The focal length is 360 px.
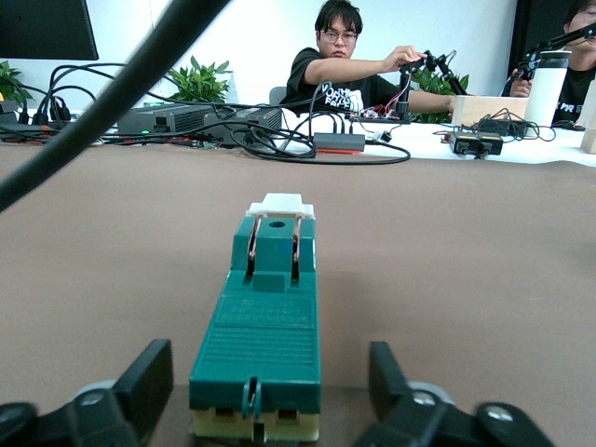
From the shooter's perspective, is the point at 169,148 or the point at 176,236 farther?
the point at 169,148

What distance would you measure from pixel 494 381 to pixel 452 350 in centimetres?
2.2

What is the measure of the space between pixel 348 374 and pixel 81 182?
40.5 centimetres

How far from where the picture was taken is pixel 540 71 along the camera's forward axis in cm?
96.2

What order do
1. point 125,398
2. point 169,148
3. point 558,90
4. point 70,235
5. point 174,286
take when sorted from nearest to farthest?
1. point 125,398
2. point 174,286
3. point 70,235
4. point 169,148
5. point 558,90

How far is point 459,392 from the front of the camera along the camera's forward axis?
15.2cm

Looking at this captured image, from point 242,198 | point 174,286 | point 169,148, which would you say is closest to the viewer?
point 174,286

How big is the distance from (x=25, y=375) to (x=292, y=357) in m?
0.12

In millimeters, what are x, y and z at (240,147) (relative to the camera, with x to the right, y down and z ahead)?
(-109, -146, 658)

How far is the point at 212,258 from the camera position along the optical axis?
259mm

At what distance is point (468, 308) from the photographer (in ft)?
0.69

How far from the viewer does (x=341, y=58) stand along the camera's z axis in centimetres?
157.1

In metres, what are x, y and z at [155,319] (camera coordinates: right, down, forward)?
(-0.078, 0.049, 0.192)

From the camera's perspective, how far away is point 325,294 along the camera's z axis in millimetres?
219

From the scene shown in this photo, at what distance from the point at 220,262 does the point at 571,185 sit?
18.78 inches

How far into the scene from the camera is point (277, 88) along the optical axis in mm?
1799

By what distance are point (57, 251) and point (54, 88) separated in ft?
2.07

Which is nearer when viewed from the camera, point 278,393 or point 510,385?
point 278,393

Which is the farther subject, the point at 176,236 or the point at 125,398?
the point at 176,236

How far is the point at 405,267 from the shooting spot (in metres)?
0.25

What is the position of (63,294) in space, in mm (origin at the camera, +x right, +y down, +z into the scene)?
(-140, 40, 211)

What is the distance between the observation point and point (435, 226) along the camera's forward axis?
326 millimetres

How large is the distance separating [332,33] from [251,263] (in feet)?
5.28
